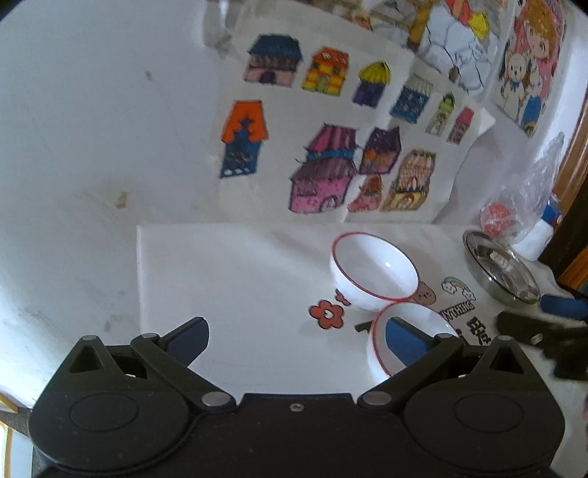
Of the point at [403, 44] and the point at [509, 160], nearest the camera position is the point at [403, 44].
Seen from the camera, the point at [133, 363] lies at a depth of 78 mm.
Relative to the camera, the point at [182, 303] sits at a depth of 202 mm.
